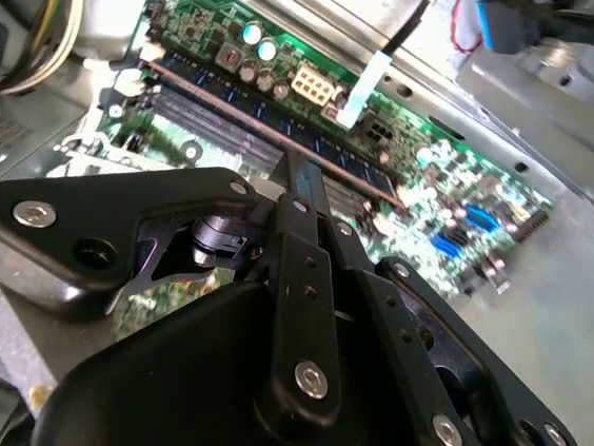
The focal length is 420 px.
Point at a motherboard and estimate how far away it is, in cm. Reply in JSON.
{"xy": [223, 89], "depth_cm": 19.0}
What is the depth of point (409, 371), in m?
0.072
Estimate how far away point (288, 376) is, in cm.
6.1
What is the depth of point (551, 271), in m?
0.226
